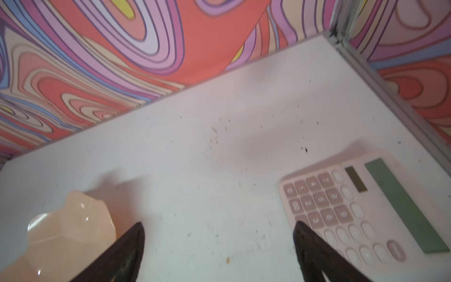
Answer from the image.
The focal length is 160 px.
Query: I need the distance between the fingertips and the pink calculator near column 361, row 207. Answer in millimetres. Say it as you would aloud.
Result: two hundred nineteen millimetres
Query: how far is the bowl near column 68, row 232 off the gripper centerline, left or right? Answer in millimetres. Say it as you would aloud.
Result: three hundred five millimetres to the left
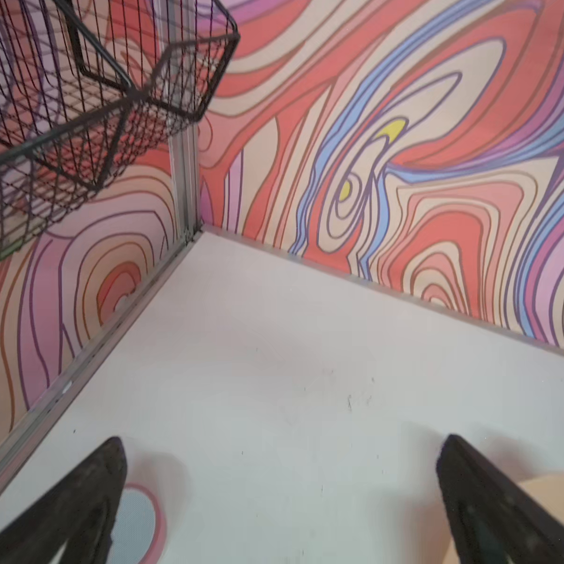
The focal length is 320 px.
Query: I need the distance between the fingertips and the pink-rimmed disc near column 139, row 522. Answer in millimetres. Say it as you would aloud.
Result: two hundred thirty-four millimetres
